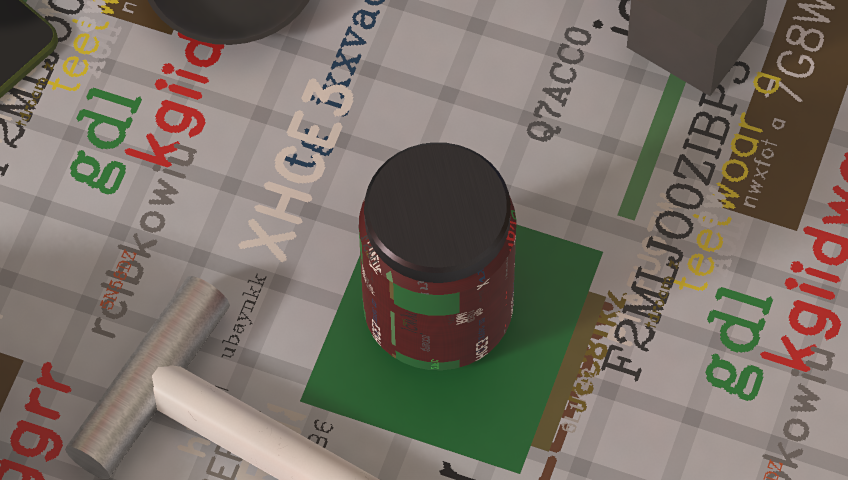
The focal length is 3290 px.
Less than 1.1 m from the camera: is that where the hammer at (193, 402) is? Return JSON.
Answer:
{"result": false}
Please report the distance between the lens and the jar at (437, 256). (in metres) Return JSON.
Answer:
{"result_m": 1.58}
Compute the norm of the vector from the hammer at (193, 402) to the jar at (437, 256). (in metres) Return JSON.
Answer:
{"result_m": 0.16}
